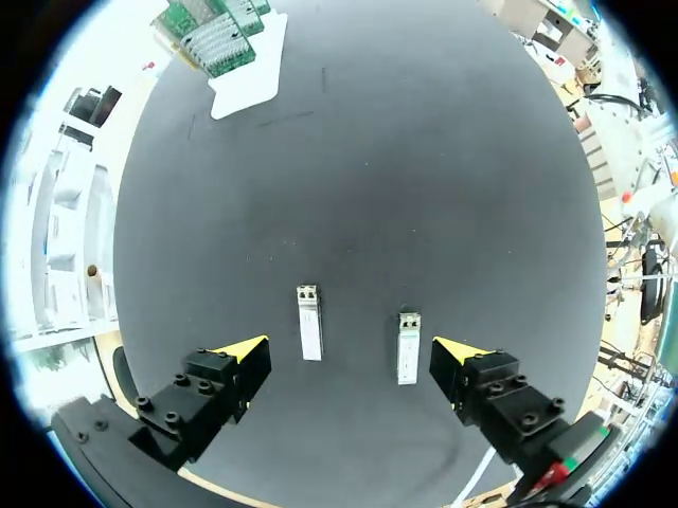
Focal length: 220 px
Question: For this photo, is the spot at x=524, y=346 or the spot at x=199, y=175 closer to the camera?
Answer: spot at x=524, y=346

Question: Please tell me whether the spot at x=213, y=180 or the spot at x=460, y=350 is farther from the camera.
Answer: spot at x=213, y=180

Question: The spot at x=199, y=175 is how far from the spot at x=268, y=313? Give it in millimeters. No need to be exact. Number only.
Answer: 154

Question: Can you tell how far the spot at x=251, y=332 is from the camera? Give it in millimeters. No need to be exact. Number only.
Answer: 162

